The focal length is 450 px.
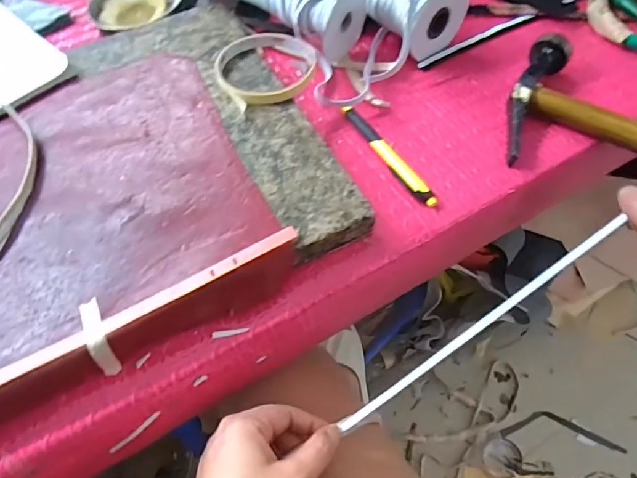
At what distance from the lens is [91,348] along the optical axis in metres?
0.26

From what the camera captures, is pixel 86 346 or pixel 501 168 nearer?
pixel 86 346

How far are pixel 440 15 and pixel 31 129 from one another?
35.3cm

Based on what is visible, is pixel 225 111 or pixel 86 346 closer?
pixel 86 346

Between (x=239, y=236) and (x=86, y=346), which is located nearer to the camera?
(x=86, y=346)

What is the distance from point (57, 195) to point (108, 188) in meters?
0.04

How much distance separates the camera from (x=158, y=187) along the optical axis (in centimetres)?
32.6

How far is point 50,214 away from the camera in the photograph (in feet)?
1.03

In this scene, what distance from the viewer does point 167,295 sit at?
0.917 ft

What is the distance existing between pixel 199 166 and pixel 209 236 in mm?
62

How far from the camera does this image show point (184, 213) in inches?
12.36

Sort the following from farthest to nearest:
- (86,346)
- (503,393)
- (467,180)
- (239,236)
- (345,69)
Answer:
(503,393), (345,69), (467,180), (239,236), (86,346)

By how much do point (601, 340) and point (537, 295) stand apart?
16.7 centimetres

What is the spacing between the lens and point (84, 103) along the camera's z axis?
0.37 m

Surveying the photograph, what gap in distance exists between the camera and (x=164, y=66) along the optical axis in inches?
15.44

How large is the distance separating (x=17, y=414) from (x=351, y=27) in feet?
1.29

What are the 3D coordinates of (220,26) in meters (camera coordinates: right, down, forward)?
(-0.092, -0.199, 0.421)

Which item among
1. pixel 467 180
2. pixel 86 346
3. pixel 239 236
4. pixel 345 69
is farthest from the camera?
pixel 345 69

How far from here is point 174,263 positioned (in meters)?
0.29

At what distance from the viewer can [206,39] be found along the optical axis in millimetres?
413

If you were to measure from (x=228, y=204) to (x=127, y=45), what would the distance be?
0.21 metres

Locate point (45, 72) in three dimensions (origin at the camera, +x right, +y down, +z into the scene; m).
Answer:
(-0.231, -0.141, 0.380)

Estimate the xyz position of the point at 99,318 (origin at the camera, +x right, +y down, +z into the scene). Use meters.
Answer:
(-0.134, 0.049, 0.273)
